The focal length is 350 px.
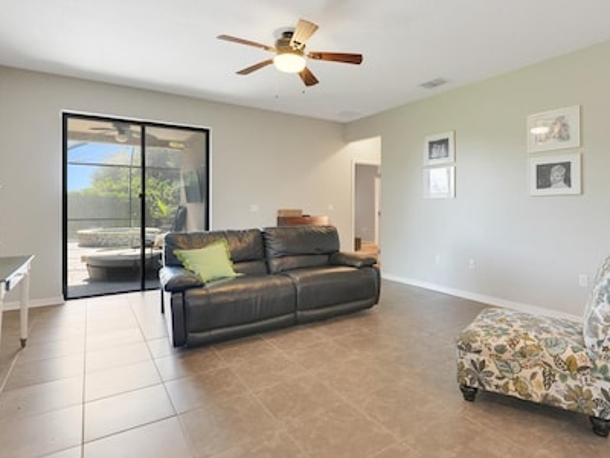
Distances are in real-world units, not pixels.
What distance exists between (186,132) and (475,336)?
4.82 meters

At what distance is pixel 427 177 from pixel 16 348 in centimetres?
481

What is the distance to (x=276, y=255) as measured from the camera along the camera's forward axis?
403 centimetres

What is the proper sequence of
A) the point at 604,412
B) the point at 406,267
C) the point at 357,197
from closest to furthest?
the point at 604,412 < the point at 406,267 < the point at 357,197

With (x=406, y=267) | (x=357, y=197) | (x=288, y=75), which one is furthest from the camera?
(x=357, y=197)

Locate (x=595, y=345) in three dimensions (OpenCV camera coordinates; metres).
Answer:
(1.54, 0.61, 1.76)

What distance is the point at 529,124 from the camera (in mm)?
3629

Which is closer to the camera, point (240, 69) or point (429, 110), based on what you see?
point (240, 69)

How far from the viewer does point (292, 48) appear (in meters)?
2.79

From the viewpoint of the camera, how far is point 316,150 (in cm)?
643

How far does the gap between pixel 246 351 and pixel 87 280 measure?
10.5 ft

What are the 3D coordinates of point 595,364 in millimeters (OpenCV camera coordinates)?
(1538, 705, 1767)

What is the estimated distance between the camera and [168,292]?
9.79ft

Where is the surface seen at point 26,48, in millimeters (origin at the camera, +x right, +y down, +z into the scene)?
(-2742, -1823, 3713)

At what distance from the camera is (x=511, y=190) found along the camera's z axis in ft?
12.7

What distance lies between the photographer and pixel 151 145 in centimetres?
518

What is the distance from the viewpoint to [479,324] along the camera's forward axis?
2.23 meters

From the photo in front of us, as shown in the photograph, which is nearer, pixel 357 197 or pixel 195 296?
pixel 195 296

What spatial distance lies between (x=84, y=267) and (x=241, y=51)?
3.52m

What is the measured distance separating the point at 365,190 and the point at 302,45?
6.95 metres

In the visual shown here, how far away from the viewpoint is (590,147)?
3172 millimetres

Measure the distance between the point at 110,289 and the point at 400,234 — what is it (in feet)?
13.7

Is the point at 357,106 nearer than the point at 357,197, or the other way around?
the point at 357,106
